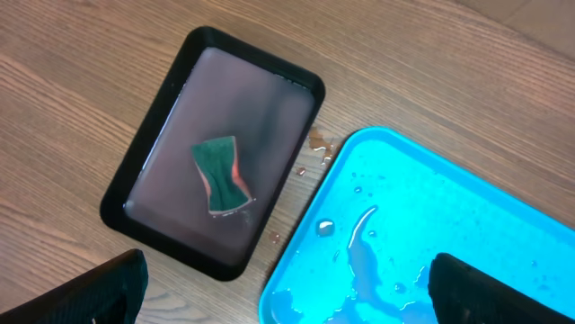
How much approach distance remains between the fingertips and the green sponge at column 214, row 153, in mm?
254mm
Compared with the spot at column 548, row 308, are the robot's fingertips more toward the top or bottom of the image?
Top
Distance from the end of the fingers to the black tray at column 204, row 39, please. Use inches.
14.3in
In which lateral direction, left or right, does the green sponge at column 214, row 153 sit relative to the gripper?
Left
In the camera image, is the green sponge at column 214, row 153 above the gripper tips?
Yes
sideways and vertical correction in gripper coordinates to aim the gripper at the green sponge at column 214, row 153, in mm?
Left: 91mm, then down: 74mm
